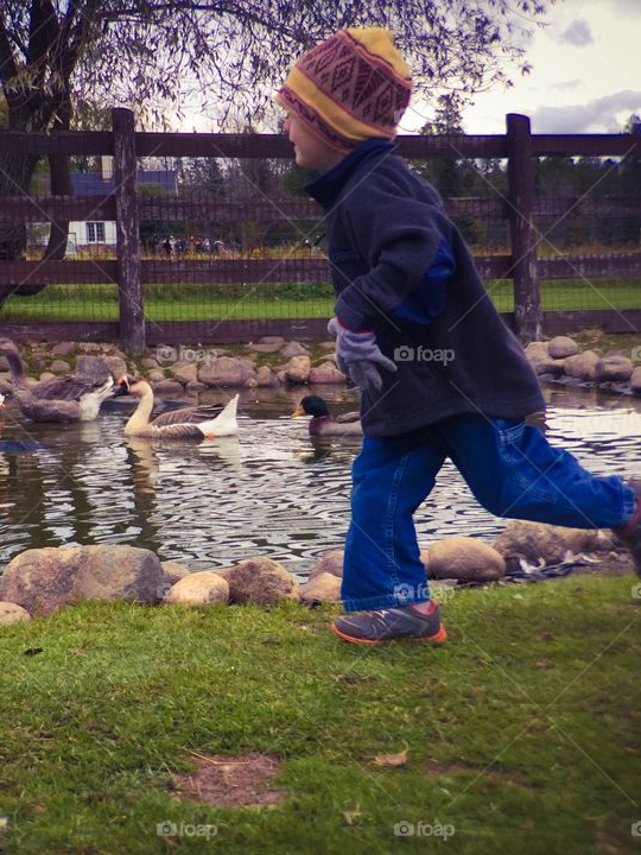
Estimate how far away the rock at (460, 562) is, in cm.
471.5
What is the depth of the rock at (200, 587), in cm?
428.5
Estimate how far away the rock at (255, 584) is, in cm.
431.6
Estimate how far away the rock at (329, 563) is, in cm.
463.7
